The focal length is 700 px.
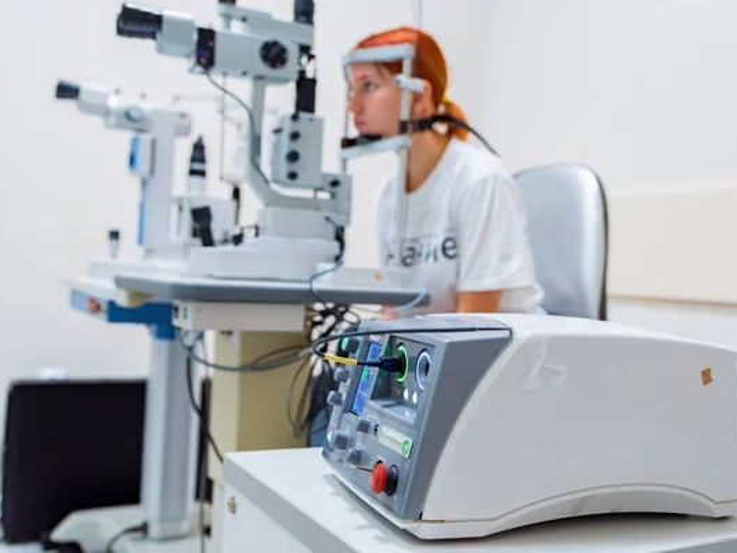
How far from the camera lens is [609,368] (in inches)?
25.1

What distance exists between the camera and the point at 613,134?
89.3 inches

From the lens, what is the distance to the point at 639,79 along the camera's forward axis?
2189 millimetres

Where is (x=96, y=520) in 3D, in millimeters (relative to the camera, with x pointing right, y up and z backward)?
(-756, -678, -1932)

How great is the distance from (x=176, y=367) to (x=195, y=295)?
799 millimetres

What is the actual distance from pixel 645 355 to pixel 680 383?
53mm

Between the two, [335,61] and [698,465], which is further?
[335,61]

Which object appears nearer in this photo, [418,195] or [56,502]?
[418,195]

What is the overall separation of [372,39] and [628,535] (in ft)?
4.01

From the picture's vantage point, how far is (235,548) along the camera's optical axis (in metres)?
0.79

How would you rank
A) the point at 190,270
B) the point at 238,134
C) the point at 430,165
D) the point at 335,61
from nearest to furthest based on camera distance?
the point at 190,270, the point at 430,165, the point at 238,134, the point at 335,61

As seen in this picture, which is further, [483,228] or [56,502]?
[56,502]

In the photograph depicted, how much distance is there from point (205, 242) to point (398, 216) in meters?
0.42

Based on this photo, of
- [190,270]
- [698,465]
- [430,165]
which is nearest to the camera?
[698,465]

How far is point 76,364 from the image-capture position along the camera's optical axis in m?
2.33

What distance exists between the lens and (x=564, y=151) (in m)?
2.45

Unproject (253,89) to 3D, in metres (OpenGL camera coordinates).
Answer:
(-0.23, 0.38, -1.40)

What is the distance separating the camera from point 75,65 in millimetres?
2284

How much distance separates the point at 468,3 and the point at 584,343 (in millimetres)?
2524

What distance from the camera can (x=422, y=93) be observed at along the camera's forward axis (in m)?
1.57

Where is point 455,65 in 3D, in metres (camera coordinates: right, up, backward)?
(0.35, 0.85, -2.83)

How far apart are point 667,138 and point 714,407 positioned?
158 centimetres

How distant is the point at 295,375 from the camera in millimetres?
1401
